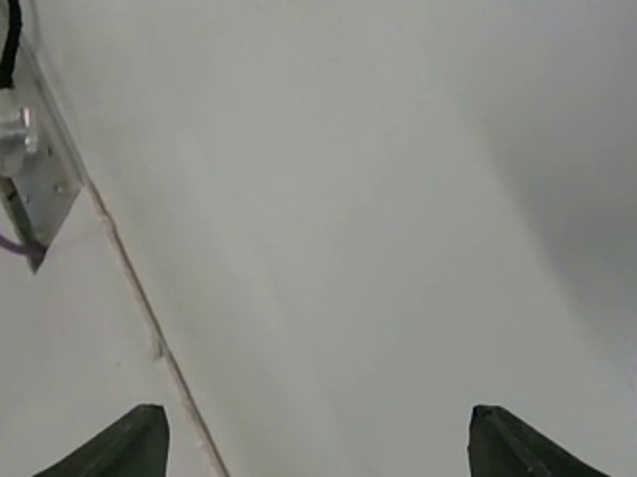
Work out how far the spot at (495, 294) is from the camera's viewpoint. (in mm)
about 293 mm
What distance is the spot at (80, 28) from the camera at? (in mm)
about 490 mm
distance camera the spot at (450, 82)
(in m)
about 0.293 m
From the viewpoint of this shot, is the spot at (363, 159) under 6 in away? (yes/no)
no
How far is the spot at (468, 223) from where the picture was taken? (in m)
about 0.296 m
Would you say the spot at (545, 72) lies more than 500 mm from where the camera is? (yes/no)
no
